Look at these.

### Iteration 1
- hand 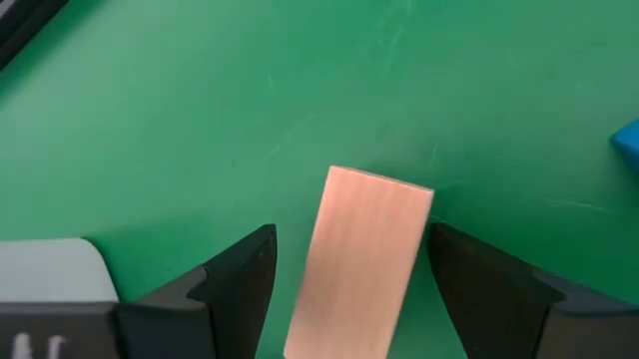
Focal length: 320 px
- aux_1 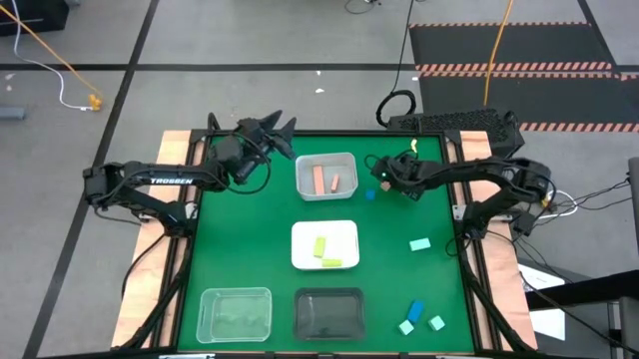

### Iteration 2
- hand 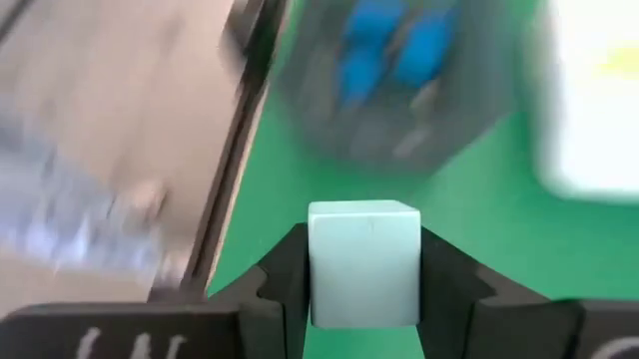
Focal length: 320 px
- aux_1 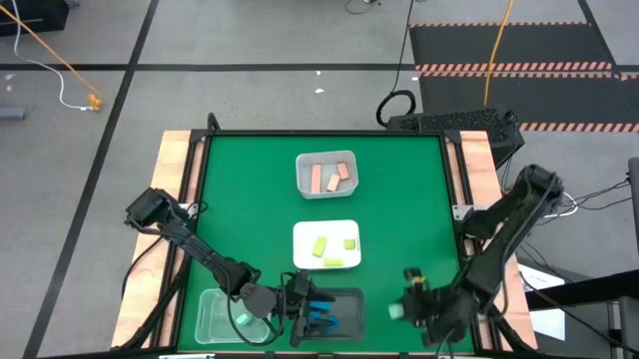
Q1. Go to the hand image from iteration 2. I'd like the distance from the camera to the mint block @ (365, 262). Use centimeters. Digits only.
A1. 8.0

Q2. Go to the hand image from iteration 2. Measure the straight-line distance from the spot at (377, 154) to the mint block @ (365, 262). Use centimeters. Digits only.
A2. 16.1

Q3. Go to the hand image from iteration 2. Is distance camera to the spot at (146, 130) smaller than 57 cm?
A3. No.

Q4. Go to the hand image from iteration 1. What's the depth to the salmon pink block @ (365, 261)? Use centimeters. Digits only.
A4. 8.8

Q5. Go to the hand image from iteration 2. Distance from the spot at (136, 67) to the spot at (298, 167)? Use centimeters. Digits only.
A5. 132.1

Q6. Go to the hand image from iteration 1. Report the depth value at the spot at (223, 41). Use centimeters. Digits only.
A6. 13.9

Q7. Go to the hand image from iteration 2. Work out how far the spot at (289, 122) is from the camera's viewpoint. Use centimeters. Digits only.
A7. 26.3

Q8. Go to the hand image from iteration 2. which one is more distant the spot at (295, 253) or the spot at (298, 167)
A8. spot at (298, 167)

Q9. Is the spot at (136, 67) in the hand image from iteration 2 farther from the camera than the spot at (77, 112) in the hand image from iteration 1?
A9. Yes.

